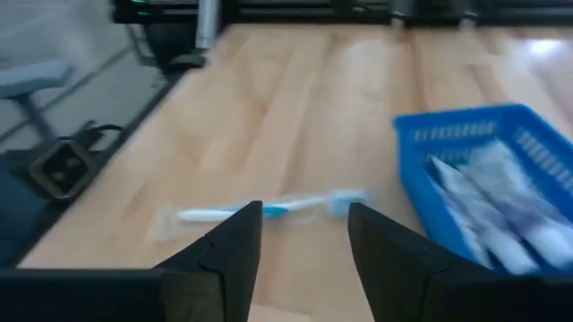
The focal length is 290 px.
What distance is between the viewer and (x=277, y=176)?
278 mm

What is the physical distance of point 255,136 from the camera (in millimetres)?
322

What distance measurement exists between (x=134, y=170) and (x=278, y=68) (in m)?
0.242

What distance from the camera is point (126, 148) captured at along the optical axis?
326 mm

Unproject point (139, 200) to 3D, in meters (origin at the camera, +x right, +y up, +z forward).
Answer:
(-0.136, -0.036, 0.272)

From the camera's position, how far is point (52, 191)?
0.255 meters

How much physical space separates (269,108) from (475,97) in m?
0.246

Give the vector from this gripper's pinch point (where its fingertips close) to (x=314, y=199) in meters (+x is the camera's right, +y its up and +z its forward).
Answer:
(0.016, -0.013, 0.139)

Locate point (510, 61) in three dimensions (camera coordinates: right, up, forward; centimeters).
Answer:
(30.8, 13.8, 39.0)

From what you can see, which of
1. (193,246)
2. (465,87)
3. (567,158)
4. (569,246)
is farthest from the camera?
(465,87)

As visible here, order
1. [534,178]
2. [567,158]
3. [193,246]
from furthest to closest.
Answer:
1. [534,178]
2. [567,158]
3. [193,246]

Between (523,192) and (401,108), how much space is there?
164 mm

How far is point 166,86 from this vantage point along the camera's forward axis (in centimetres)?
41.4

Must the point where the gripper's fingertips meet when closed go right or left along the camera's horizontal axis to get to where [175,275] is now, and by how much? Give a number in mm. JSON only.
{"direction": "left", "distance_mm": 25}

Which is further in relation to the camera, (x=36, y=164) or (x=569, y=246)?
(x=36, y=164)

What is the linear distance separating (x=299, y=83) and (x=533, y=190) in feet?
0.900

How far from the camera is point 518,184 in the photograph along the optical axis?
20.3cm

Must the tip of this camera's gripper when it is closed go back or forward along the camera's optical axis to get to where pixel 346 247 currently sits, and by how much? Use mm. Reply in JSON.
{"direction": "forward", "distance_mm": 114}

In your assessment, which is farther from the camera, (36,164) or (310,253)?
(36,164)

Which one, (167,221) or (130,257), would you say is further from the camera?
(167,221)

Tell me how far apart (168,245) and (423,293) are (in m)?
0.218

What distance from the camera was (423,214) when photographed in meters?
0.221

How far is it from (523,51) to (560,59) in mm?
43

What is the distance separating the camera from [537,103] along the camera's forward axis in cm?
32.4

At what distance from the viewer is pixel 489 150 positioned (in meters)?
0.232

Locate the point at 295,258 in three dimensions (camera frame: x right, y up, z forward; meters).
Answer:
(0.009, -0.073, 0.220)

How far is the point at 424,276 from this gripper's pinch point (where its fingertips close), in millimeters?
53
